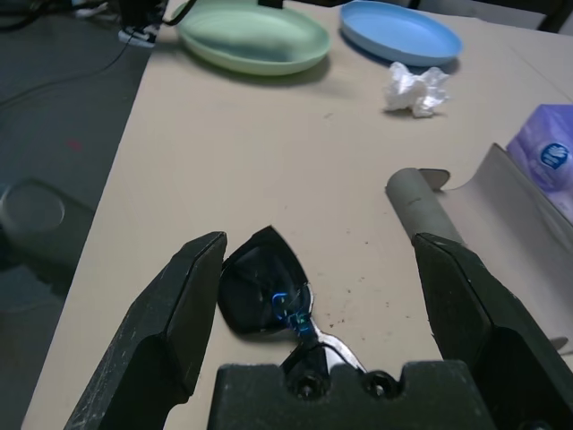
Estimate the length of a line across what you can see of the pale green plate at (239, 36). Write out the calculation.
Real size ≈ 17.5 cm
Opposite edges: (178, 25), (326, 52)
Size in pixels = √((326 - 178)² + (52 - 25)²) = 150 px
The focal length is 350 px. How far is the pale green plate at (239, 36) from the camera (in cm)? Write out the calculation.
Distance = focal length × real size / size in pixels = 350 × 17.5 / 150 = 40.8 cm
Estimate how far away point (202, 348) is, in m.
0.10
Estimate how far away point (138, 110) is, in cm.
29.2
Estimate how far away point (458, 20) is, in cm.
67.2
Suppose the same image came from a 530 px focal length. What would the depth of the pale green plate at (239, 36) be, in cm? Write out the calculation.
Distance = focal length × real size / size in pixels = 530 × 17.5 / 150 = 61.8 cm
